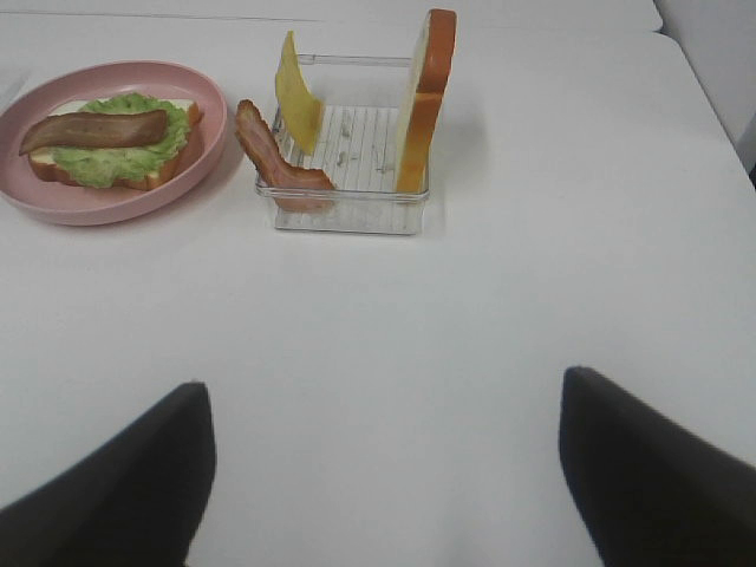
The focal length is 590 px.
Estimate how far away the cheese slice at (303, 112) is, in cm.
50.4
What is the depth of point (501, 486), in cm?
34.5
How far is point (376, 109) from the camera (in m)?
0.585
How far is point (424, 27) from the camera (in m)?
0.435
